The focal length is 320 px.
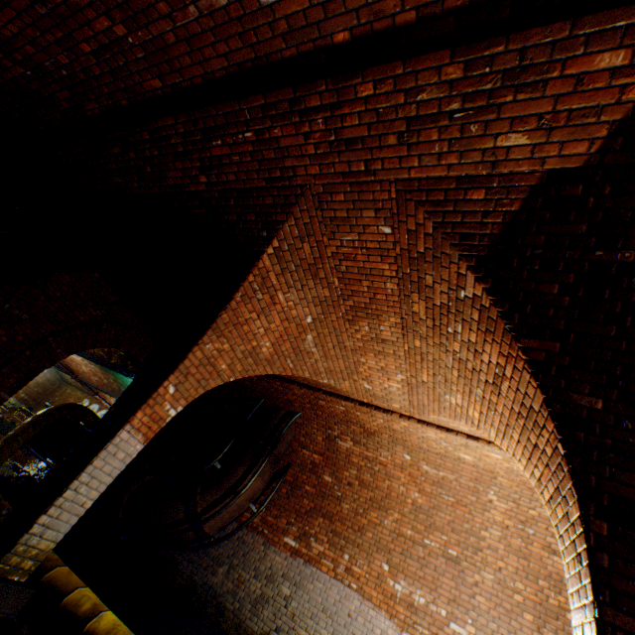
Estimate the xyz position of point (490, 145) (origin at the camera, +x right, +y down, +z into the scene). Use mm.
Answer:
(1255, -1247, 2301)

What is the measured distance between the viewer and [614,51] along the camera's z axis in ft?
5.75

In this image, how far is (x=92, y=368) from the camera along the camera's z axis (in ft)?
61.4

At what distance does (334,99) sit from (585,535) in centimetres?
366

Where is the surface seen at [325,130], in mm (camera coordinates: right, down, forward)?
(74, -1633, 2771)

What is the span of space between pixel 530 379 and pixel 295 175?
287 centimetres

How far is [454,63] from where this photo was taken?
2088 millimetres

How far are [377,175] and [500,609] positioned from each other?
7226 millimetres

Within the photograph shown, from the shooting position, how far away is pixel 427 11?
203cm

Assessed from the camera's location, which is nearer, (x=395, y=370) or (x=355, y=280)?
(x=355, y=280)

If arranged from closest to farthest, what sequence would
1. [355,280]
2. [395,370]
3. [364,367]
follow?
[355,280] < [395,370] < [364,367]

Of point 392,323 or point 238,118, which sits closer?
point 238,118

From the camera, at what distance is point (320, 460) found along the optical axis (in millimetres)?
7504

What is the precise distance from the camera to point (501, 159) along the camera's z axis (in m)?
2.33

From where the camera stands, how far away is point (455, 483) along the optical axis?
602cm

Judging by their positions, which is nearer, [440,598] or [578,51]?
[578,51]

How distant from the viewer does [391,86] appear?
2336 mm

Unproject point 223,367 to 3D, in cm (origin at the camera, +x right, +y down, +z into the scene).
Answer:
(-143, 76, 484)

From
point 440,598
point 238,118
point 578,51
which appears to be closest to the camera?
point 578,51

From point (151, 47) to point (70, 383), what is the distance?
111ft

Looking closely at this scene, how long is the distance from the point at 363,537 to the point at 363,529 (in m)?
0.14

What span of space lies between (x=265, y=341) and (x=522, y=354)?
11.1ft

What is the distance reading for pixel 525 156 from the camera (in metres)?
2.25
